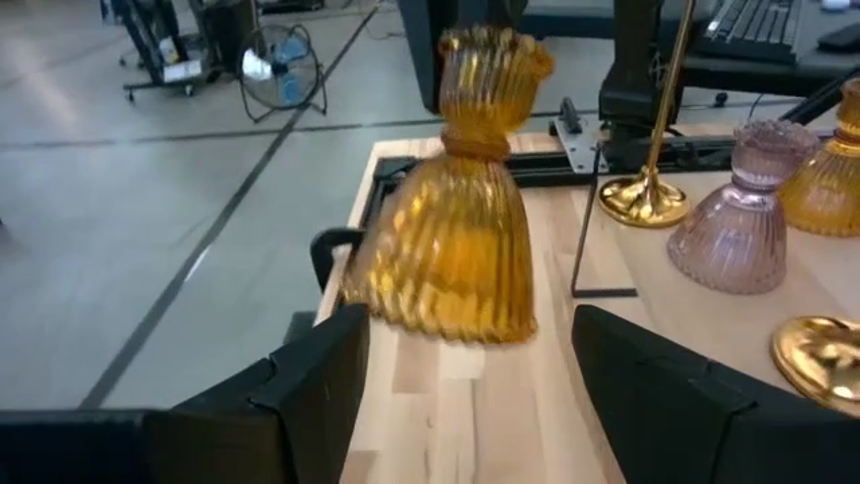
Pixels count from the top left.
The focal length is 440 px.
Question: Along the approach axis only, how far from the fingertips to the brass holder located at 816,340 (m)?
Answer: Around 0.104m forward.

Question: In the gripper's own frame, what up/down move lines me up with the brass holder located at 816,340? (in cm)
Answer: It's 7.2cm down.

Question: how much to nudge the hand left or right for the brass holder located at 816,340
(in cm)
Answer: It comes to 19.5cm right.

